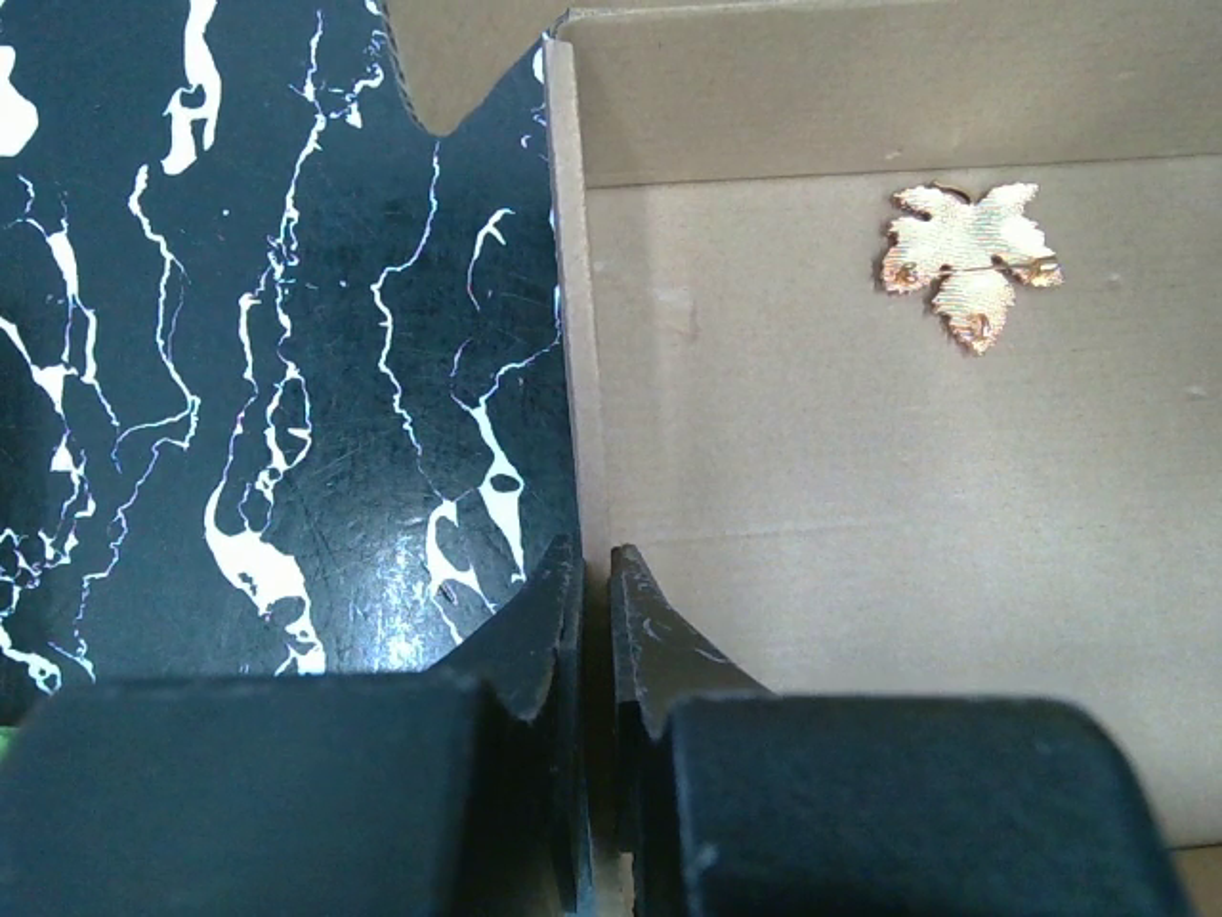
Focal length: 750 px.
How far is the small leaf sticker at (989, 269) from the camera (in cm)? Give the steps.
Physical span ≈ 4.6 cm
Endpoints: (881, 271), (1060, 268)
Apparent span = √((1060 − 881)² + (271 − 268)²) = 179 px
Depth = focal length × physical span / apparent span = 750 × 4.6 / 179 = 19.3 cm
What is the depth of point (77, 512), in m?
0.181
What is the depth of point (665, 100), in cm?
15.4
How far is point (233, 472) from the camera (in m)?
0.183
